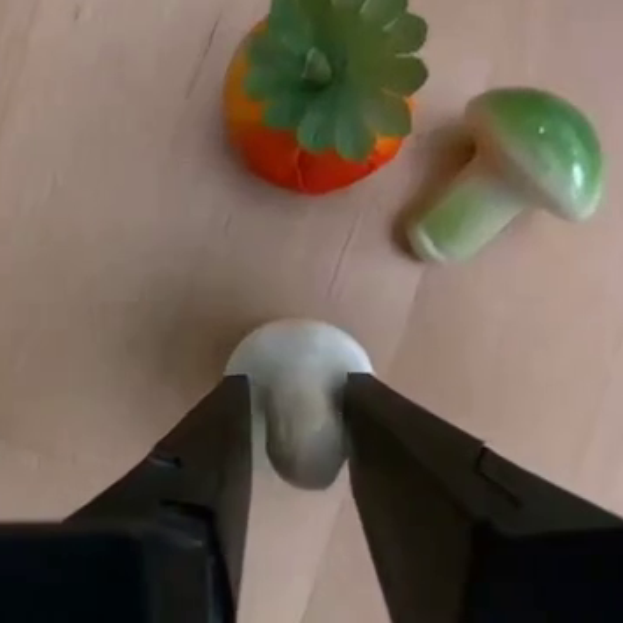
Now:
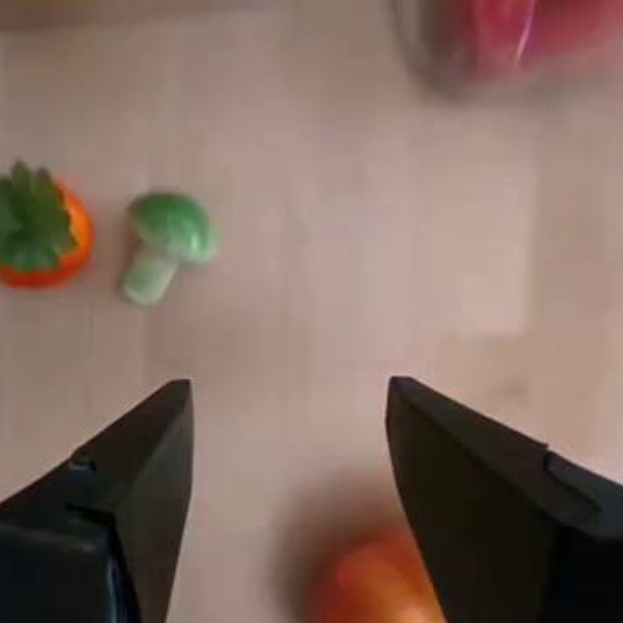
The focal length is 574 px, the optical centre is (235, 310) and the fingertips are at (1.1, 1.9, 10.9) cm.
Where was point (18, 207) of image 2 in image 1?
[326, 41]
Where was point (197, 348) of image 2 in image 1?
[479, 351]
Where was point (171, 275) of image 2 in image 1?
[498, 227]
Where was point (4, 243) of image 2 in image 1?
[291, 93]
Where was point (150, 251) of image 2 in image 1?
[494, 174]
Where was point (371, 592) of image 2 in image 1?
out of view
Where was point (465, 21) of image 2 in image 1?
out of view
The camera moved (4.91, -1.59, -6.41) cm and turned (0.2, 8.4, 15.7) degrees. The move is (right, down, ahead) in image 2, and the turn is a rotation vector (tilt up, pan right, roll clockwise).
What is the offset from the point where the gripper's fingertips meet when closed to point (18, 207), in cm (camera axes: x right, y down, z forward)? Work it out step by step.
Match in image 1: (326, 41)
Lens distortion: small
Corrected for the turn = (326, 41) rotated by (-0.2, -8.4, -15.7) degrees = (167, 41)
Disparity in y = 41 - 207 = -166 px
Pixels from centre = 41 - 310 = -269 px
Depth = (focal length × move down - pixels from centre × move ahead) / disparity = (574 × (-1.59) - (-269) × (-6.41)) / (-166) = (-912.66 - 1724.29) / (-166) = -2636.95 / (-166) = 15.9 cm
Right of the camera = (x - centre x) × depth / focal length = (18 - 235) × 15.9 / 574 = -6.0 cm
Down from the camera = (y - centre y) × depth / focal length = (207 - 310) × 15.9 / 574 = -2.9 cm
From the fingertips = (right, down, depth) - fingertips = (-6.0, -2.9, 15.9) - (1.1, 1.9, 10.9) = (-7.1, -4.8, 5.0) cm
Between the fingers? no
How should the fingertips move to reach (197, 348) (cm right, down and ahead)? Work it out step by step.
Match in image 1: (479, 351)
Lens distortion: small
Corrected for the turn = (479, 351) rotated by (-0.2, -8.4, -15.7) degrees = (388, 298)
Disparity in x = 388 - 197 = 191 px
Pixels from centre = 388 - 235 = 153 px
Depth = (focal length × move right - pixels from centre × move ahead) / disparity = (574 × 4.91 - 153 × (-6.41)) / 191 = (2818.34 - (-980.73)) / 191 = 3799.07 / 191 = 19.9 cm
Right of the camera = (x - centre x) × depth / focal length = (197 - 235) × 19.9 / 574 = -1.3 cm
Down from the camera = (y - centre y) × depth / focal length = (348 - 310) × 19.9 / 574 = 1.3 cm
From the fingertips = (right, down, depth) - fingertips = (-1.3, 1.3, 19.9) - (1.1, 1.9, 10.9) = (-2.4, -0.6, 9.0) cm
Between the fingers? no
